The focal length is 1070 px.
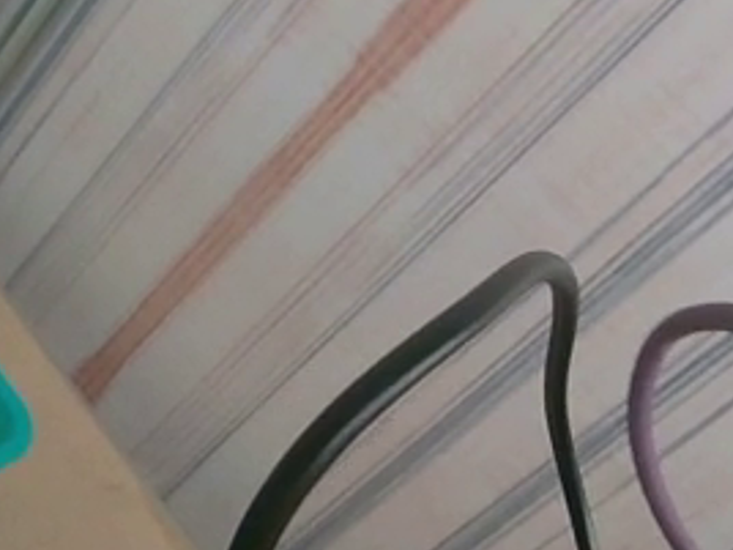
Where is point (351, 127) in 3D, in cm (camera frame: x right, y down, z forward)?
(-1.3, -11.0, 79.9)

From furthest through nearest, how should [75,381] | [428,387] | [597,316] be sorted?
[75,381]
[428,387]
[597,316]

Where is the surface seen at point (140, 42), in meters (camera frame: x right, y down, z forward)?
(-0.185, -0.190, 0.856)

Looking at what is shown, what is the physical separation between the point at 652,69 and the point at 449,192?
15.6 cm

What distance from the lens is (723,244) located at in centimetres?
71.7

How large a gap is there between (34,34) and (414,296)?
0.40 meters

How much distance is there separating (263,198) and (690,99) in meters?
0.31

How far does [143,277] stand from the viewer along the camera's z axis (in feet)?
2.89

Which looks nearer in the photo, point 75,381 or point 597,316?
point 597,316

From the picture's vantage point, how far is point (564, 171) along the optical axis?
2.451 feet

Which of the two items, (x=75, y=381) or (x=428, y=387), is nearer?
(x=428, y=387)

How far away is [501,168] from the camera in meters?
0.76

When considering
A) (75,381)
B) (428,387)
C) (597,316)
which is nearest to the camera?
(597,316)

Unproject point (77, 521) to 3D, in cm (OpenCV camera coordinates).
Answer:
(-20.6, 17.6, 74.2)

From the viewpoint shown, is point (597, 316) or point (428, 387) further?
point (428, 387)

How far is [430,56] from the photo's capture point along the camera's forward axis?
0.77 metres

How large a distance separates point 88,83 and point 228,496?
0.36 meters

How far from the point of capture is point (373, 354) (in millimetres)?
813

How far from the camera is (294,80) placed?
0.81 metres

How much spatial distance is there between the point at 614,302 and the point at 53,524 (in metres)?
0.41

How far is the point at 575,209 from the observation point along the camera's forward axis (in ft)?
2.45

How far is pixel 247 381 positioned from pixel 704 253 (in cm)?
35.3

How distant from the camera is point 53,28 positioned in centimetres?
88.4
